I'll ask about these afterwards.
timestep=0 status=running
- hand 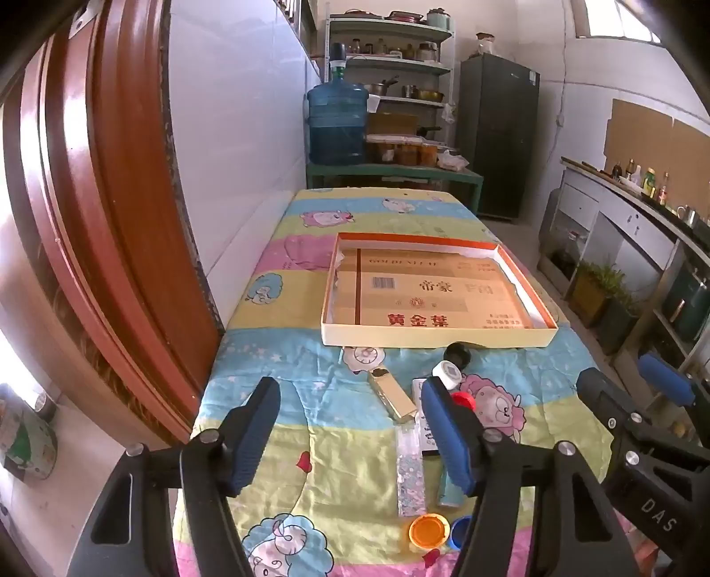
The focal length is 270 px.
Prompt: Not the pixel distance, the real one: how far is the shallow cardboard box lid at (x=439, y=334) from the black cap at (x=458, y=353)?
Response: The actual distance between the shallow cardboard box lid at (x=439, y=334) and the black cap at (x=458, y=353) is close to 29 mm.

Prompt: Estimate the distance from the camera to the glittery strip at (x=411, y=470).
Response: The glittery strip at (x=411, y=470) sits 180 mm from the camera.

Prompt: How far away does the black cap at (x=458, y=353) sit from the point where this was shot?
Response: The camera is separated from the black cap at (x=458, y=353) by 275 mm.

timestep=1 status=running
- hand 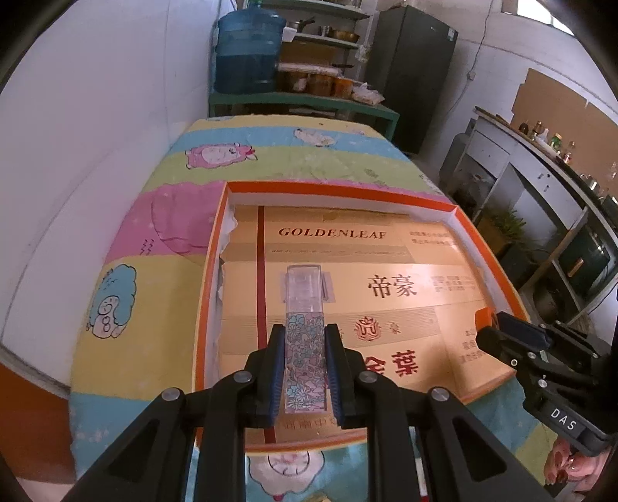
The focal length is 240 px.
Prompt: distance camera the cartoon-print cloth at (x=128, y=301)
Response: Seen from the camera, the cartoon-print cloth at (x=128, y=301) lies at a depth of 152 mm.

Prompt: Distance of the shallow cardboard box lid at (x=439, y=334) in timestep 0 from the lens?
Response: From where the picture was taken, the shallow cardboard box lid at (x=439, y=334) in timestep 0 is about 281 mm away.

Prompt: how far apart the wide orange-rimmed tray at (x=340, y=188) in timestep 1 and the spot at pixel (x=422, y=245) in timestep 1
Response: The wide orange-rimmed tray at (x=340, y=188) in timestep 1 and the spot at pixel (x=422, y=245) in timestep 1 sit about 111 mm from each other.

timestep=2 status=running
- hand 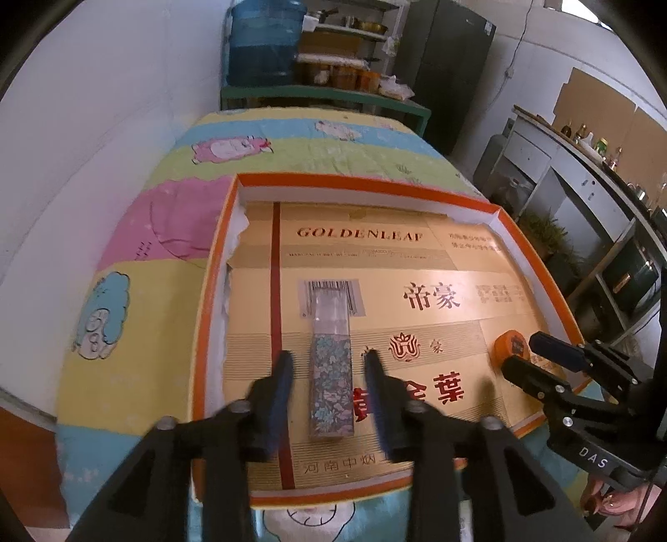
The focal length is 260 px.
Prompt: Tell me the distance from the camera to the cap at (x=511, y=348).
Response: The range from the camera to the cap at (x=511, y=348) is 149 mm.

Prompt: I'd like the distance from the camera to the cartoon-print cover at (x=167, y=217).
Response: Relative to the camera, the cartoon-print cover at (x=167, y=217) sits at a depth of 195 mm.

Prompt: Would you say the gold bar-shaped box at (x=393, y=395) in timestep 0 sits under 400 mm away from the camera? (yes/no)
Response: yes

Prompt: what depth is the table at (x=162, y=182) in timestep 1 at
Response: The range from the camera to the table at (x=162, y=182) in timestep 1 is 266 mm.

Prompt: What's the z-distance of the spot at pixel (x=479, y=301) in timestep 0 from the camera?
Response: The photo places the spot at pixel (x=479, y=301) in timestep 0 at a depth of 358 mm.

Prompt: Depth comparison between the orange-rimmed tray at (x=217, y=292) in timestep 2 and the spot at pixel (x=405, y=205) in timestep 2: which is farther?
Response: Given the orange-rimmed tray at (x=217, y=292) in timestep 2 and the spot at pixel (x=405, y=205) in timestep 2, the farther one from the lens is the spot at pixel (x=405, y=205) in timestep 2.

